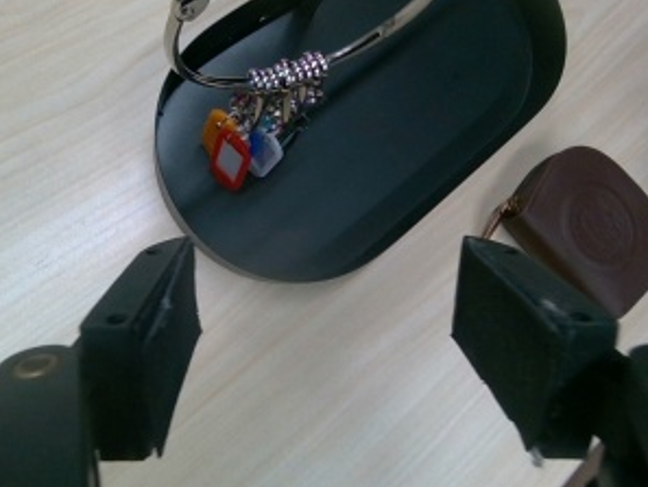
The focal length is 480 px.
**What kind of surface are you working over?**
A pale wood-grain surface

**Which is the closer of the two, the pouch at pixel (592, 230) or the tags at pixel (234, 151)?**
The tags

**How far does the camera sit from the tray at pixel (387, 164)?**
About 12.0 inches

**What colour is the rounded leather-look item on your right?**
Dark brown

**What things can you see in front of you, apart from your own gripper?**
A tray, a metal ring with small tags, and a rounded leather-look item

